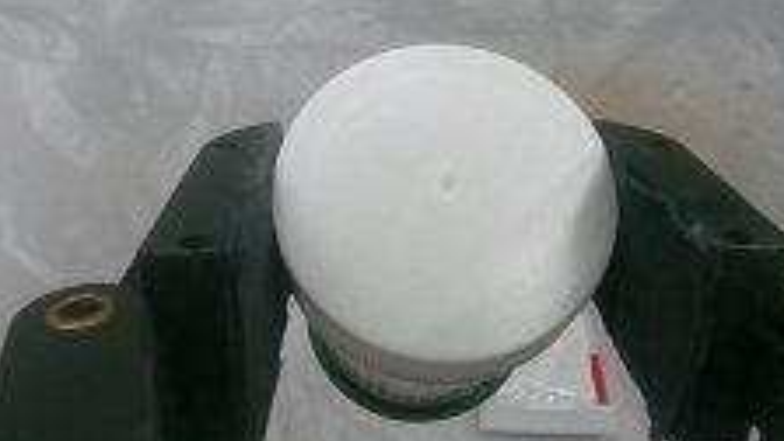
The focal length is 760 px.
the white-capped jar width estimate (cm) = 3.8
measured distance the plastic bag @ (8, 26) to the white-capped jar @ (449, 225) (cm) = 27.5
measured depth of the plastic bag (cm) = 29.1
